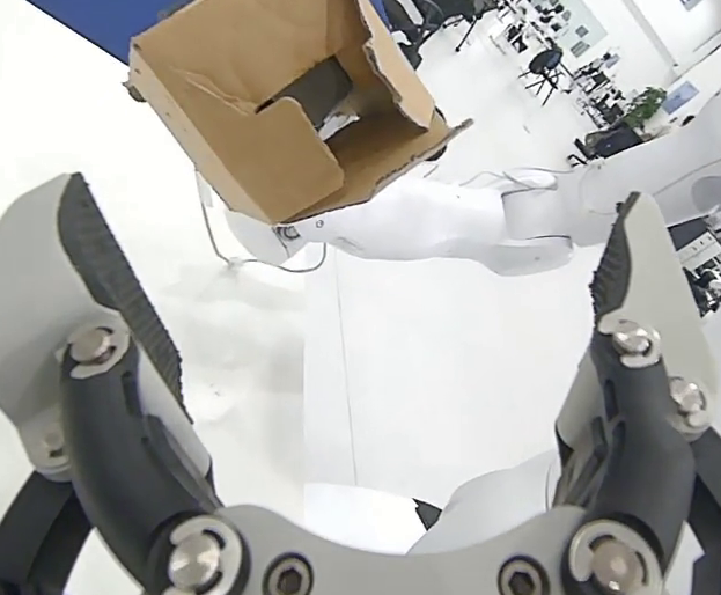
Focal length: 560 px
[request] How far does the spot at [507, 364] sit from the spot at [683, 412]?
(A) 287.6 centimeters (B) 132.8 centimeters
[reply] A
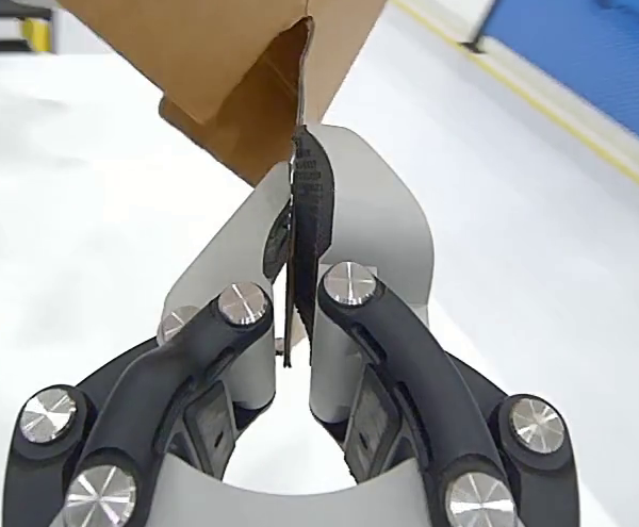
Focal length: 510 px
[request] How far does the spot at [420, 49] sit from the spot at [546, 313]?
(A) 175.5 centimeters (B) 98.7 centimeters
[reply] A
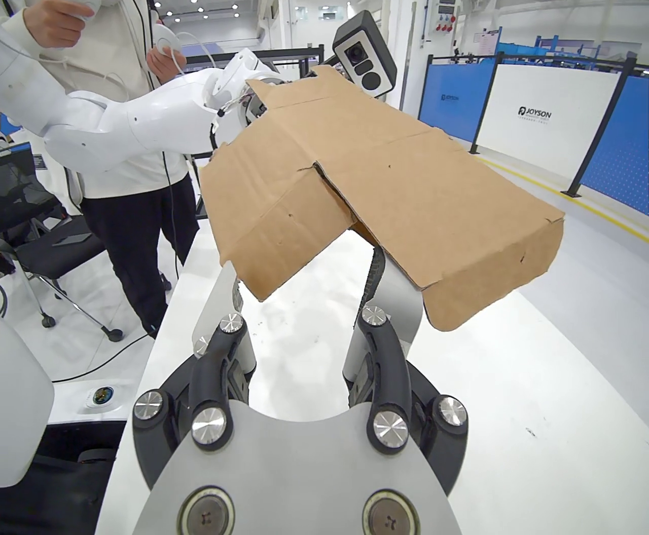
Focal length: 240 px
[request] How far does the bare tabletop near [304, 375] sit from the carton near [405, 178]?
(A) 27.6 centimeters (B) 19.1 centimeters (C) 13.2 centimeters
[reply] A
